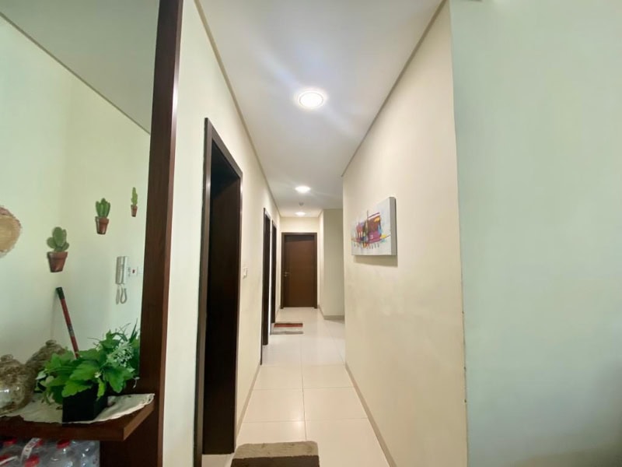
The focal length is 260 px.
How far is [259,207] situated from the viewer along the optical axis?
3.14 meters

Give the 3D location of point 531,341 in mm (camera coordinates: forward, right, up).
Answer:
(1036, 879, -429)

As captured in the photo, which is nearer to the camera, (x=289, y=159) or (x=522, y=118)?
(x=522, y=118)

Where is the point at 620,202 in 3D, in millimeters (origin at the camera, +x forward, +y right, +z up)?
(1103, 1311, 130)

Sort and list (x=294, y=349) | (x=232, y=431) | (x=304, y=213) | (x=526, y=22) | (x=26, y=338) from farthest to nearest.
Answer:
(x=304, y=213)
(x=294, y=349)
(x=232, y=431)
(x=526, y=22)
(x=26, y=338)

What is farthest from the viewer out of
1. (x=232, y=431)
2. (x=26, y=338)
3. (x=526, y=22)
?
(x=232, y=431)

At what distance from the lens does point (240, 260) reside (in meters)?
2.00

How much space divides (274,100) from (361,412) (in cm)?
269

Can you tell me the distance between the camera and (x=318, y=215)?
6.90 meters

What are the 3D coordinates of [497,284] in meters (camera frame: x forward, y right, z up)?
(1.03, 0.74, -0.20)

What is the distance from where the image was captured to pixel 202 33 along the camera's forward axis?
1202mm

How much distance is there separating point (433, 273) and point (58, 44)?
1721mm

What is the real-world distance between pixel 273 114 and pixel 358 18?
3.22 feet

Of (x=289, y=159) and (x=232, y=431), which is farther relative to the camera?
(x=289, y=159)

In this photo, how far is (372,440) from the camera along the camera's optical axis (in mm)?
1952

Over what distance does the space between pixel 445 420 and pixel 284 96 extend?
202cm

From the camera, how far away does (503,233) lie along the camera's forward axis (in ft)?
3.43

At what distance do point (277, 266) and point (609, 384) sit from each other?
554 centimetres

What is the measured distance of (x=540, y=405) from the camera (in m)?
1.03

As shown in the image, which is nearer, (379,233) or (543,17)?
(543,17)

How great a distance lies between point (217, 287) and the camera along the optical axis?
74.1 inches

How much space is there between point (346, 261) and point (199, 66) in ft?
8.52

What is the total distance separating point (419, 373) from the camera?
52.4 inches
